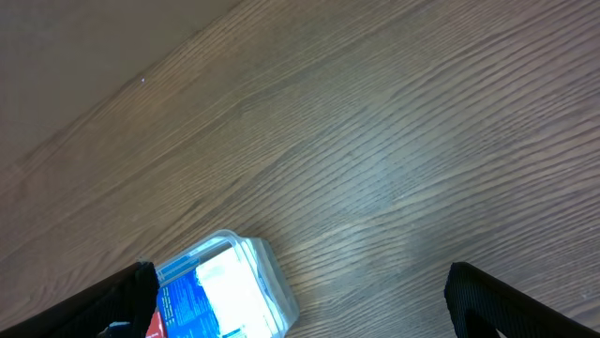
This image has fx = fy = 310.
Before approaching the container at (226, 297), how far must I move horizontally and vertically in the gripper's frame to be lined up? left: 8.4 cm, down: 21.4 cm
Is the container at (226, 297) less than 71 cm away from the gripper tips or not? yep
